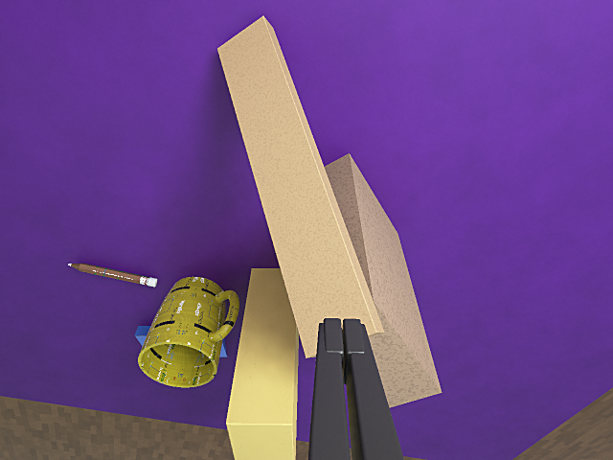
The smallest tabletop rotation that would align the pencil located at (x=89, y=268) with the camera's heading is 73°.
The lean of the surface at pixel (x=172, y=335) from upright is 0°.
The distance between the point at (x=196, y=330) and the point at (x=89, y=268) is 0.148 m.
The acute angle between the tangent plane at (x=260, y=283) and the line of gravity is 0°.
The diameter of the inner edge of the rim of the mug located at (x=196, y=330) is 0.071 m.
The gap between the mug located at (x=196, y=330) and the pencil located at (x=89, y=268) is 0.016 m.
